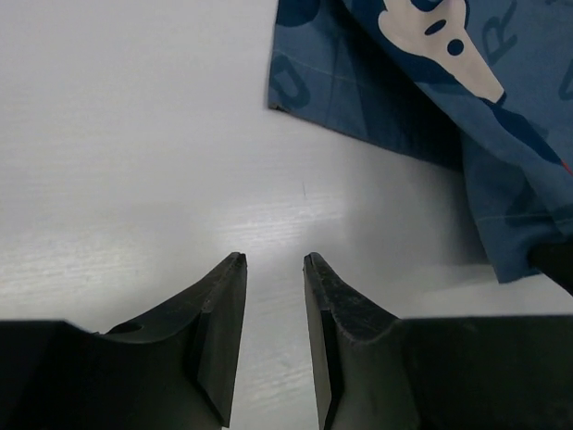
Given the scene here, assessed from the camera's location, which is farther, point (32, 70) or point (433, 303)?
point (433, 303)

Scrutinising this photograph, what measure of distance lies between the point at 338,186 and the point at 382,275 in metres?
0.08

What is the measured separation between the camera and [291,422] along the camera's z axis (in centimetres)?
24.9

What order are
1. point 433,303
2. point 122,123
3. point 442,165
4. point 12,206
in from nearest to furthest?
point 12,206
point 122,123
point 433,303
point 442,165

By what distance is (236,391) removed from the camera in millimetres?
240

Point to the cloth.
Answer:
(426, 95)

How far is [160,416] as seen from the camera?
62 millimetres

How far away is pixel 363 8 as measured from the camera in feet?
0.95

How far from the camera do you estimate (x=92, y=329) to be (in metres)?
0.22

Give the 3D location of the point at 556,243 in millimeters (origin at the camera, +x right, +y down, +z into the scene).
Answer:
(168, 17, 221)

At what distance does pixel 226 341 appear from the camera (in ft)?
0.35

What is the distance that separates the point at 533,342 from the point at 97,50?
11.43 inches

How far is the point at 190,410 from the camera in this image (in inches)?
2.79

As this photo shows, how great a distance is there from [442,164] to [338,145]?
111 mm

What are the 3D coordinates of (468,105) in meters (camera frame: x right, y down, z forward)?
(0.121, -0.073, 0.238)

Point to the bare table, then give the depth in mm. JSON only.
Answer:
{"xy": [130, 132], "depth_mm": 245}

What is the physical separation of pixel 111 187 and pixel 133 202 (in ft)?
0.05

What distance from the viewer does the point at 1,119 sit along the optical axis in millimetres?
220
